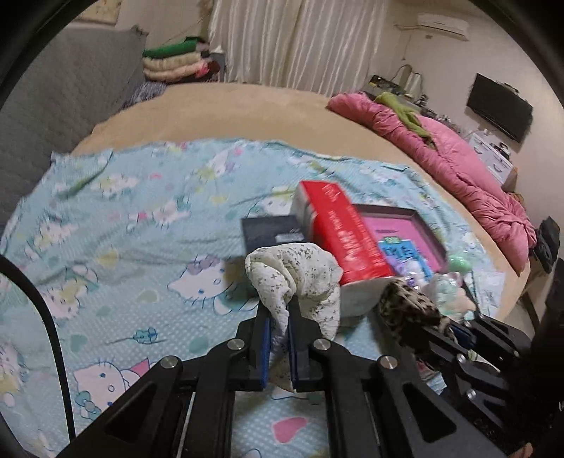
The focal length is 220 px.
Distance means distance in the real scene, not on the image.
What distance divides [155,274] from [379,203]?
47.6cm

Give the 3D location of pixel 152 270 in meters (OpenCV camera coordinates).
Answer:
(-0.170, 0.032, 0.251)

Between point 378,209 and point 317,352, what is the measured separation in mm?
384

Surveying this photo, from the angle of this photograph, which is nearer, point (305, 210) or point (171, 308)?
point (171, 308)

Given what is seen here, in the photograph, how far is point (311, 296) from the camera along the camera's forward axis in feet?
0.400

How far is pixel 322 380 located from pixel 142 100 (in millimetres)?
1383

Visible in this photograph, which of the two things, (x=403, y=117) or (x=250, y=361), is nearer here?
(x=250, y=361)

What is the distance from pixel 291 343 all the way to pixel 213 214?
30.3 cm

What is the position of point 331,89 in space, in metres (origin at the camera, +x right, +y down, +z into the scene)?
(0.734, -2.226, 2.411)

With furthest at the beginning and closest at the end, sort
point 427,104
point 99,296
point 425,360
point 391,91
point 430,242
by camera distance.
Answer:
point 391,91, point 427,104, point 430,242, point 99,296, point 425,360

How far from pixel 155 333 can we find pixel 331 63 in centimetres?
328.7

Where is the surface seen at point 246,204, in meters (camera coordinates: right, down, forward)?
(-0.060, -0.075, 0.379)

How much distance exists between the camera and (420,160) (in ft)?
2.456

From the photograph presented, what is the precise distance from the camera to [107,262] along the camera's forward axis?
235 millimetres

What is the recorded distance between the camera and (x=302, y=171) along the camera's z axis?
49.1cm

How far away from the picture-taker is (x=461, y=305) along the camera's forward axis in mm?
233

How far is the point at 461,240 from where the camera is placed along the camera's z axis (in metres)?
0.435

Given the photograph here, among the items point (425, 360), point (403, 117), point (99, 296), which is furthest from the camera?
point (403, 117)

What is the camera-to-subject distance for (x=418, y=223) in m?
0.415

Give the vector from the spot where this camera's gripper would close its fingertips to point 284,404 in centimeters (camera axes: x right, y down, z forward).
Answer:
(0.5, 12.6, 4.7)

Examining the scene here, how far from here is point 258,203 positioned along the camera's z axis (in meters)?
0.386

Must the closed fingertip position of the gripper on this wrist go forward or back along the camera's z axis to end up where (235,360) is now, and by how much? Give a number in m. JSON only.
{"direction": "back", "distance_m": 0.057}

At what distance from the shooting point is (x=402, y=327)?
0.400 feet

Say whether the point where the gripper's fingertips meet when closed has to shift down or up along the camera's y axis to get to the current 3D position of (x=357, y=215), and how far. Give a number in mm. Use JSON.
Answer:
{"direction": "up", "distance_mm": 75}

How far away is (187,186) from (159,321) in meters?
0.265

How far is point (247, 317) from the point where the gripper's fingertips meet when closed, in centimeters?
12.7

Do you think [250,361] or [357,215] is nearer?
[250,361]
